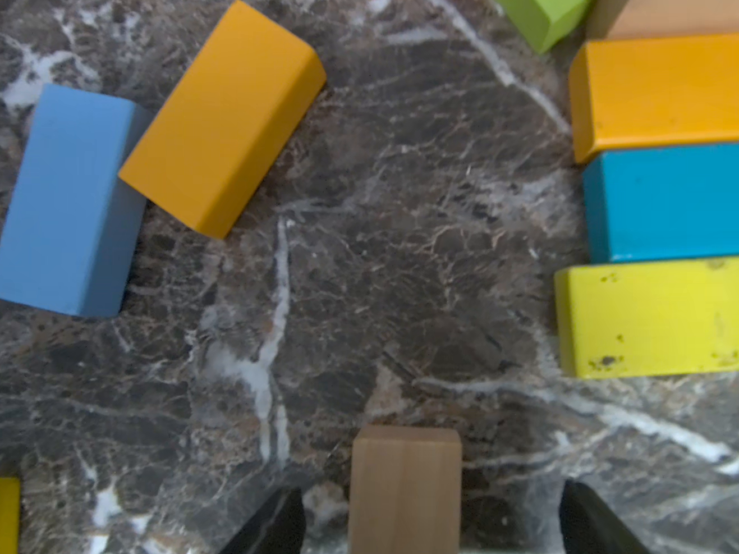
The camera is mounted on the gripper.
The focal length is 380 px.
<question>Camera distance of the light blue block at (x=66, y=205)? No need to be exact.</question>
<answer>Maybe 11 cm.</answer>
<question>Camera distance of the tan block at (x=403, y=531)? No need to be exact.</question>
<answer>Maybe 10 cm.</answer>
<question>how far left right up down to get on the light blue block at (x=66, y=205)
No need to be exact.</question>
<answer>It needs 10 cm left and 6 cm up.</answer>
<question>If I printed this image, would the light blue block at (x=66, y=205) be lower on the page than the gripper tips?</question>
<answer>No.</answer>
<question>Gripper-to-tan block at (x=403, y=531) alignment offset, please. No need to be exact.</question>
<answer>1 cm left and 1 cm down.</answer>
